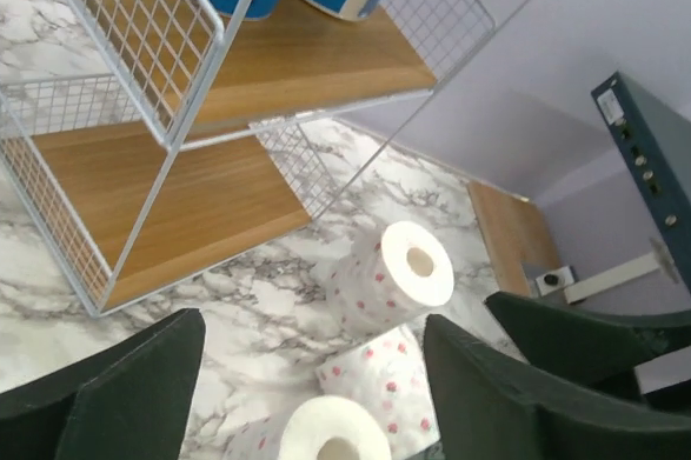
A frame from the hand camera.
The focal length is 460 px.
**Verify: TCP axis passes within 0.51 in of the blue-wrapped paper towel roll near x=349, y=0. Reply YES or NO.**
NO

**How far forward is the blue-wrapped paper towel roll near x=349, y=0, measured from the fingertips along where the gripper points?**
12.6 in

